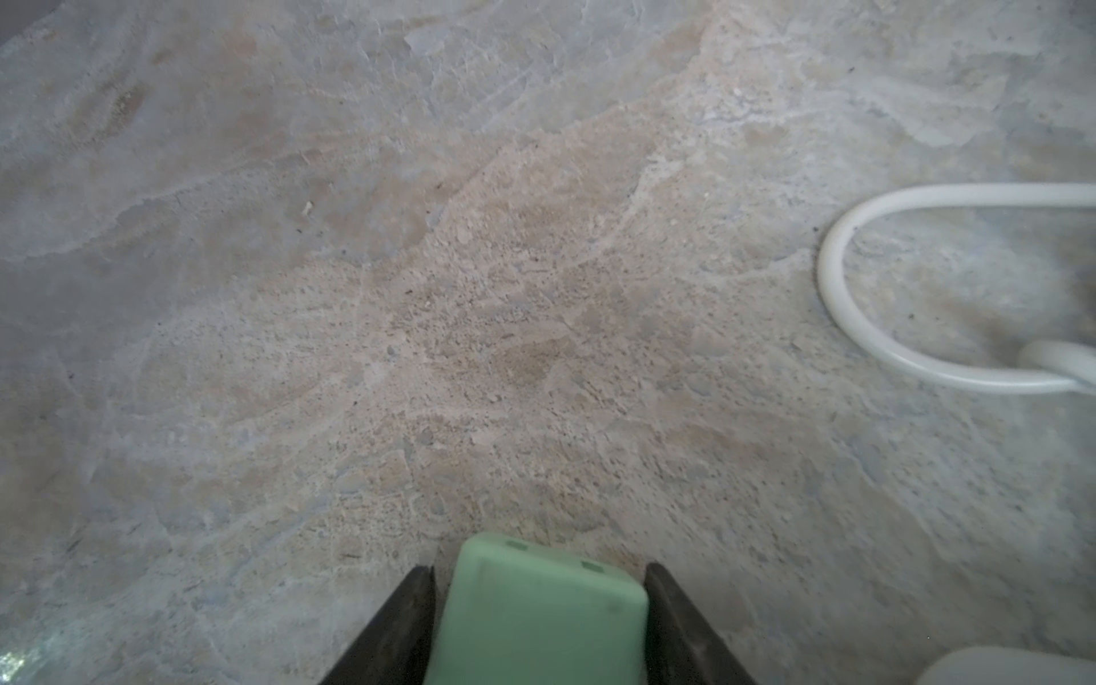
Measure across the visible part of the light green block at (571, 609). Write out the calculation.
Physical span ≈ 4.0 cm
Edge pixels: (444, 609), (647, 609)
Span in the image = 647 - 444 = 203 px
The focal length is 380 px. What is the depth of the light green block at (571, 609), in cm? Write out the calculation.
Depth = focal length · physical span / span in the image = 380 · 4.0 / 203 = 7.5 cm
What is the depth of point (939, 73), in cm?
13.1
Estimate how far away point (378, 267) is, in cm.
12.7
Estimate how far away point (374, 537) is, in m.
0.106
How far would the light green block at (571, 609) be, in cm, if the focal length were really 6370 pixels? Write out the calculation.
Depth = focal length · physical span / span in the image = 6370 · 4.0 / 203 = 125.5 cm
